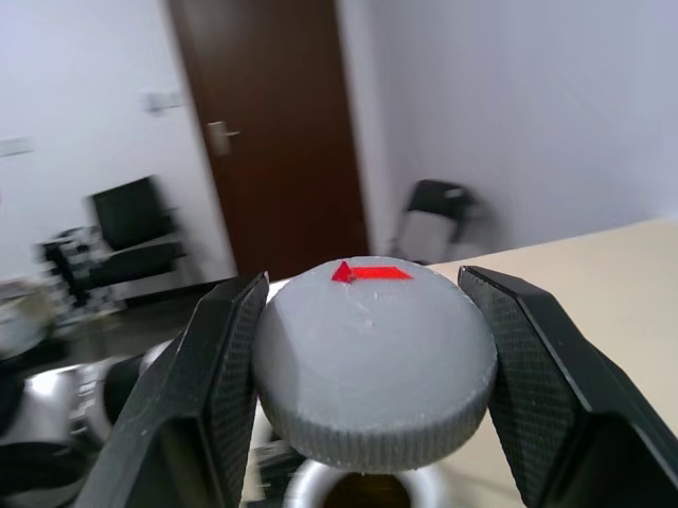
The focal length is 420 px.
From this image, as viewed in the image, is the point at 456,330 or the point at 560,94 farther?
the point at 560,94

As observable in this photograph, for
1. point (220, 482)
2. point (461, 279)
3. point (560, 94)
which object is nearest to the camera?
point (220, 482)

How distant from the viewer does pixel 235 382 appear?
2.76 inches

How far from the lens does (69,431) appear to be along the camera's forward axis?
26.5cm

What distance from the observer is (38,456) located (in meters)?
0.253

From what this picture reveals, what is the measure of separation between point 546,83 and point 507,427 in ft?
3.316

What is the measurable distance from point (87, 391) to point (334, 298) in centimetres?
26.3

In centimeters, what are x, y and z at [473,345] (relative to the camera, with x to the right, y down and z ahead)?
(2.6, 1.7, 7.8)

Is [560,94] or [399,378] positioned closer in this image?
[399,378]

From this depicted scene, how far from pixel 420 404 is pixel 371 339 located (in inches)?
0.57

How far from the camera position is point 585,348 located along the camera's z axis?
0.211ft

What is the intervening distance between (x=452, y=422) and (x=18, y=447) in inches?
11.01

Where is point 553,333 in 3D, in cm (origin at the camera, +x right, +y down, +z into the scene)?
(3.6, 1.3, 6.7)

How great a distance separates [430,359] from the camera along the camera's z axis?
74 mm

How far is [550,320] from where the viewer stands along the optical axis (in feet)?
0.229

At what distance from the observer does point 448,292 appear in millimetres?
89

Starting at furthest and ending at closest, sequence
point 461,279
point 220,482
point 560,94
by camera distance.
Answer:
point 560,94, point 461,279, point 220,482

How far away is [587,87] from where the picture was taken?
32.05 inches

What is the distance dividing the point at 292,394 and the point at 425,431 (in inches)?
0.90

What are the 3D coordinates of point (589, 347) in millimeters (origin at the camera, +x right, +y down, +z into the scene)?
(40, 14, 64)

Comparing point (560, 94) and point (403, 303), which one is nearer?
point (403, 303)

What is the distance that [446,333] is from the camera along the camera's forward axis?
78 millimetres
